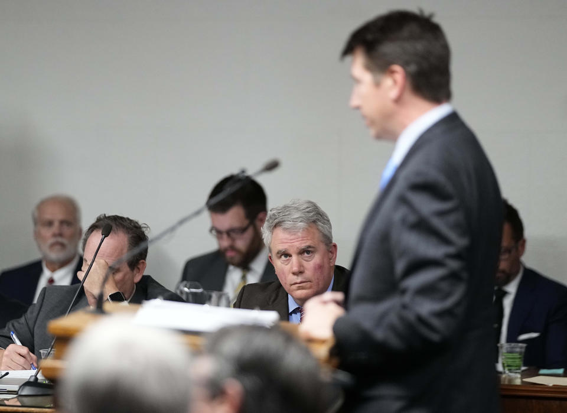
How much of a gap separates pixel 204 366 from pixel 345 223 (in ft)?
26.3

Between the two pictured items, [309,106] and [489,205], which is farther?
[309,106]

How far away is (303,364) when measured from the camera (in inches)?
115

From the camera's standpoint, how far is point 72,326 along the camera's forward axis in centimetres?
341

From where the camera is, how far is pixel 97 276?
7.29 metres

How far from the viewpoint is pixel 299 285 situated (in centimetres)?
701

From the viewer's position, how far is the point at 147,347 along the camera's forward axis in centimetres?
249

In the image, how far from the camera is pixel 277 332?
3.03m

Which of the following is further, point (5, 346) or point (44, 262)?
point (44, 262)

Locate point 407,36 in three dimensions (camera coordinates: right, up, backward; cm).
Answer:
(25, 35, -349)

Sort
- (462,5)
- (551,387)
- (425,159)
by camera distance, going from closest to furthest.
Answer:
(425,159), (551,387), (462,5)

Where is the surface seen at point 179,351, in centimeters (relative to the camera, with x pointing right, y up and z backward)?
(-16, -22, -257)

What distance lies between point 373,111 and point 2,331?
451 centimetres

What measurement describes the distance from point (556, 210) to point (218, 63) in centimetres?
239

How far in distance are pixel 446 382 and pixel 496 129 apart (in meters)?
7.34

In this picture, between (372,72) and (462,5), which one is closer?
(372,72)

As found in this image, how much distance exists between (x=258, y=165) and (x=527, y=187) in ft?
5.67

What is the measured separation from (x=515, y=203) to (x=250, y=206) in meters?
1.72

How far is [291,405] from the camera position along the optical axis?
2910mm

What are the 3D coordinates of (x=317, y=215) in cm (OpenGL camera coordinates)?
(14, -4, -716)

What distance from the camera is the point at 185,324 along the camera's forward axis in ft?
11.6

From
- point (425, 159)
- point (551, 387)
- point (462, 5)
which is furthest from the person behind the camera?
point (462, 5)

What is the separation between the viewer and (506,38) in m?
10.6
